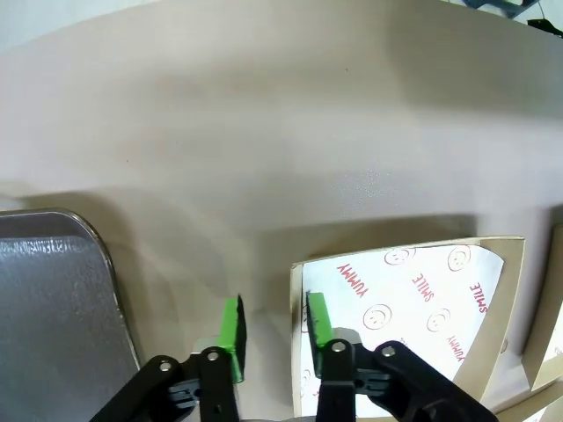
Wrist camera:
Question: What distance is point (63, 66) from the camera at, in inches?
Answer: It's about 5.3in away.

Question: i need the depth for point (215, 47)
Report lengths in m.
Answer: About 0.139m.

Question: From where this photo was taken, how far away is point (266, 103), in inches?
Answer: 5.8in from the camera.

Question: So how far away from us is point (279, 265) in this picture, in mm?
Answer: Point (279, 265) sits about 164mm away.

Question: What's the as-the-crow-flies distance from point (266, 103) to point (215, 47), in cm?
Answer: Estimated: 3.8cm.

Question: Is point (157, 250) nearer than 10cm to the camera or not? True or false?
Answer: False.

